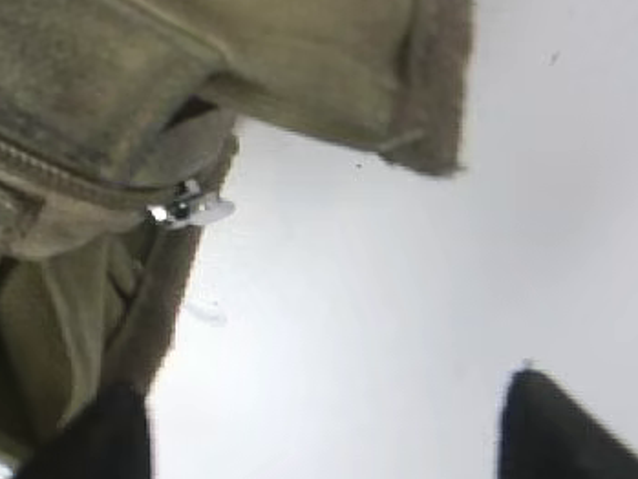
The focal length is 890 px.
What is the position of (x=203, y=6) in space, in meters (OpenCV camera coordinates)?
(-0.013, -0.027, 0.106)

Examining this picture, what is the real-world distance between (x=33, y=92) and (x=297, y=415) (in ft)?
0.814

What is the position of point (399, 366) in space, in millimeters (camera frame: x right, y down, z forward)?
(30, 48, 333)

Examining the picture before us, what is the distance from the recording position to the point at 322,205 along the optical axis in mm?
319

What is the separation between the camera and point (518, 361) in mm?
334

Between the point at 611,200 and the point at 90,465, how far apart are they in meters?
0.263

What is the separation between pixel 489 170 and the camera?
0.317 m

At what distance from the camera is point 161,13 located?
10.5cm

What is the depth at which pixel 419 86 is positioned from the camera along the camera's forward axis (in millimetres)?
115

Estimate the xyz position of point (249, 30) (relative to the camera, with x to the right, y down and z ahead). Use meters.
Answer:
(-0.008, -0.025, 0.107)

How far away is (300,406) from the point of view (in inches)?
13.22

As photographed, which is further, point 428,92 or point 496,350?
point 496,350

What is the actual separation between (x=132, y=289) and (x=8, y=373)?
0.114 feet

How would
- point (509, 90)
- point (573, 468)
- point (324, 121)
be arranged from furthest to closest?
point (509, 90) → point (324, 121) → point (573, 468)

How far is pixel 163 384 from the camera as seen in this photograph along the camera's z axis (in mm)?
333

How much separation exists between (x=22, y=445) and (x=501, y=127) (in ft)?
0.749

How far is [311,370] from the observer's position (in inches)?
13.10

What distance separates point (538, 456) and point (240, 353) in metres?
0.236

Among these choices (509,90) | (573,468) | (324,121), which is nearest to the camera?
(573,468)

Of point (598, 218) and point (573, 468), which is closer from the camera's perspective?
point (573, 468)

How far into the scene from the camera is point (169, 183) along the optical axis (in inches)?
4.60

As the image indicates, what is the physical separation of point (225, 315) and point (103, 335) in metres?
0.187

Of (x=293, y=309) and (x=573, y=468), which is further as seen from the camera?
(x=293, y=309)
